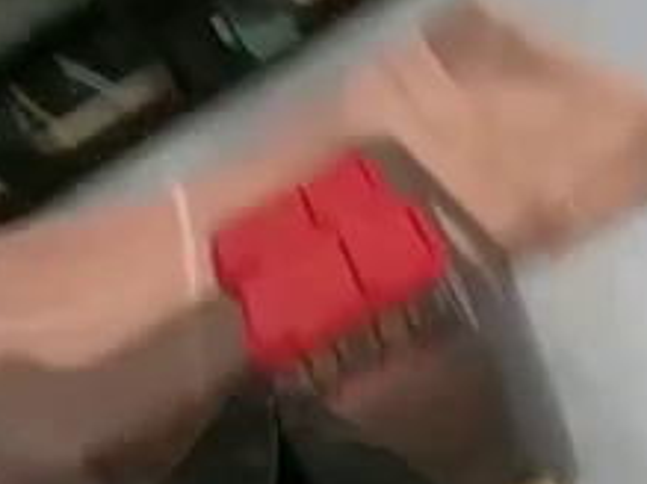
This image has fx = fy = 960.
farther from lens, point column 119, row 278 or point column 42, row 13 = point column 42, row 13
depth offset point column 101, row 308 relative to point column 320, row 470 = 17.3 inches
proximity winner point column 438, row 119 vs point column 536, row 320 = point column 536, row 320
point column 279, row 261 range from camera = 12.2 inches
